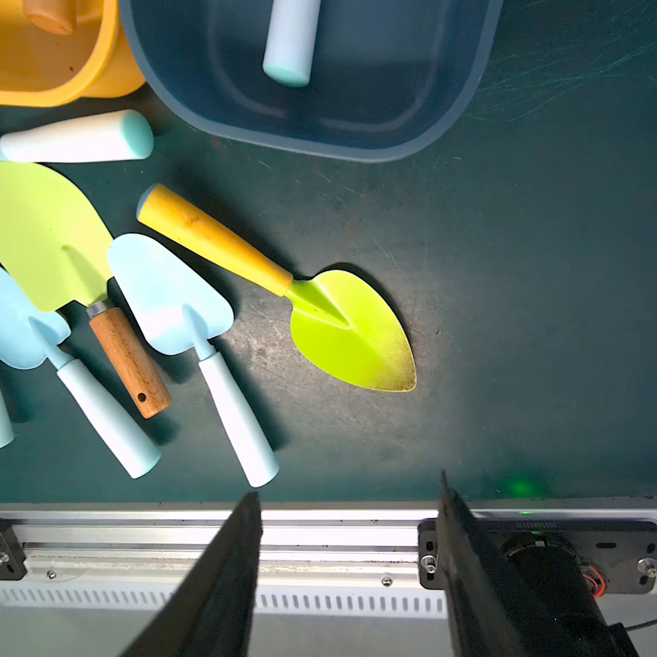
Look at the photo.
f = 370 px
Question: Estimate the sideways and vertical offset of the wooden handle at column 168, row 213 from the gripper's line of sight. No need to be exact. Reply in plain English.
Answer: Adjust 4 inches left and 1 inch up.

Question: how much further does the gripper need to advance to be level with the orange-handled green shovel at column 347, row 332
No need to be exact. Reply in plain English.
Answer: 7 inches ahead.

Question: Is the orange-handled green shovel at column 347, row 332 on the gripper's line, within 0.9 inches? True or false?
Answer: False

Question: What is the distance between the camera and the wooden handle at column 168, row 213? No need to be exact. Reply in plain English.
Answer: About 9 inches from the camera.

